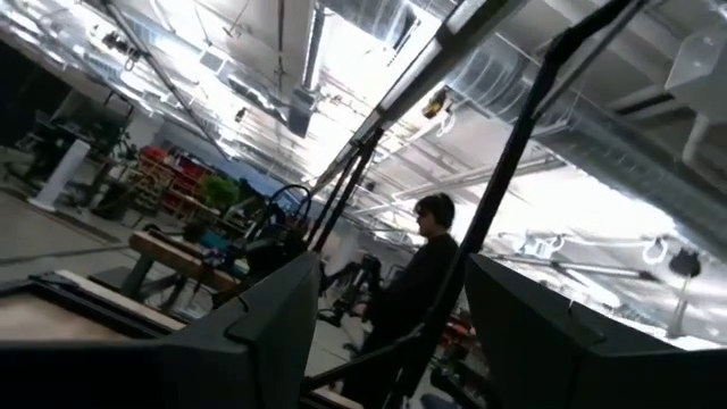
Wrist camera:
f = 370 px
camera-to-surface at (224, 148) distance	5.25 metres.
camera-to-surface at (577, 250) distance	4.62 metres.
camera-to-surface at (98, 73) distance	4.89 metres.
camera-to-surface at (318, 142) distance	5.40 metres.
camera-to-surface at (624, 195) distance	2.96 metres.
